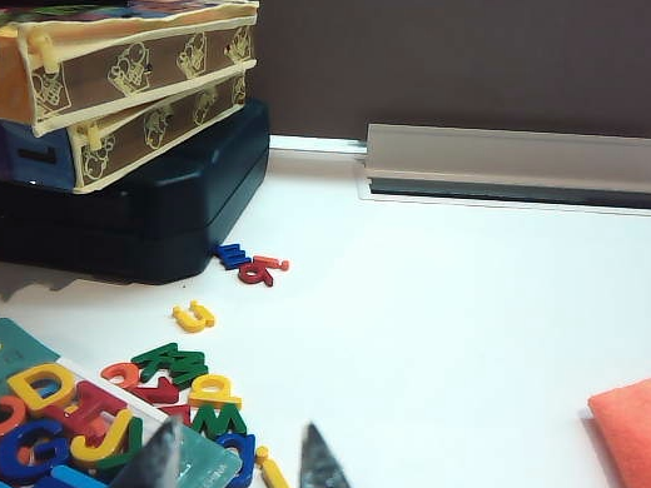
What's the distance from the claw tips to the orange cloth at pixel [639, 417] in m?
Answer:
0.301 m
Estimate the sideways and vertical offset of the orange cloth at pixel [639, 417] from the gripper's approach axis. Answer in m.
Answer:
right 0.195 m, then down 0.166 m
